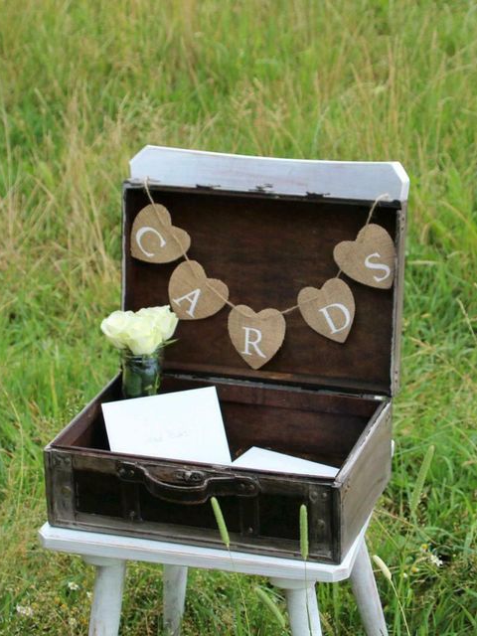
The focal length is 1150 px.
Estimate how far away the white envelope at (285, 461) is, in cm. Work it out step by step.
Endpoints: (237, 457), (339, 470)
Real size ≈ 22.3 cm
Apparent size = √((339 - 237)² + (470 - 457)²) = 103 px
Distance from the camera = focal length · real size / apparent size = 1150 · 22.3 / 103 = 249.0 cm
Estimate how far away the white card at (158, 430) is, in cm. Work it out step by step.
Endpoints: (104, 425), (223, 425)
Real size ≈ 25.3 cm
Apparent size = 223 - 104 = 119 px
Distance from the camera = focal length · real size / apparent size = 1150 · 25.3 / 119 = 244.5 cm
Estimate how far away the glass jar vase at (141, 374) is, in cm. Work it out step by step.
Endpoints: (129, 350), (129, 398)
Real size ≈ 10.3 cm
Apparent size = 398 - 350 = 48 px
Distance from the camera = focal length · real size / apparent size = 1150 · 10.3 / 48 = 246.8 cm
